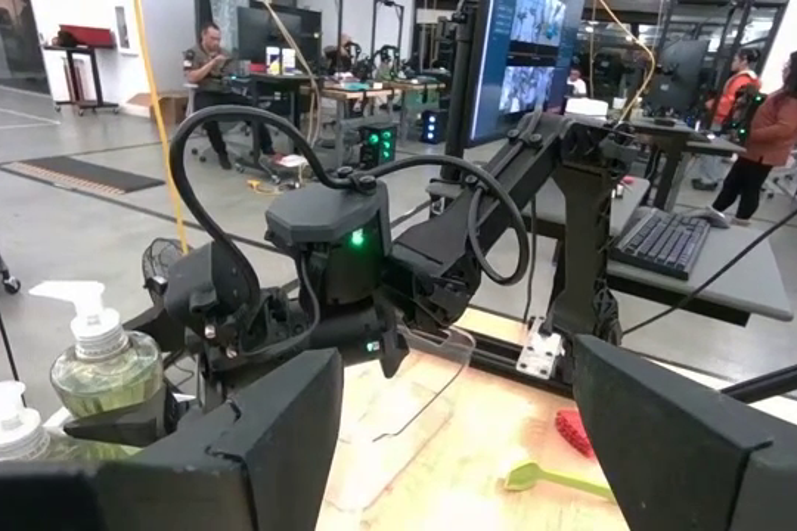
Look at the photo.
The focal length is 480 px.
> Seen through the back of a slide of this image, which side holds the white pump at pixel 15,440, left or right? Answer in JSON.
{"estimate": "right"}
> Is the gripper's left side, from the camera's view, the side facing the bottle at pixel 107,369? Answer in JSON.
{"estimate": "yes"}
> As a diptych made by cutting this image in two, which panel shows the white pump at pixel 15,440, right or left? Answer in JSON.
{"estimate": "left"}
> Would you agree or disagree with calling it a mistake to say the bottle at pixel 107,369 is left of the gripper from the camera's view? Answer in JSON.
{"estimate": "disagree"}
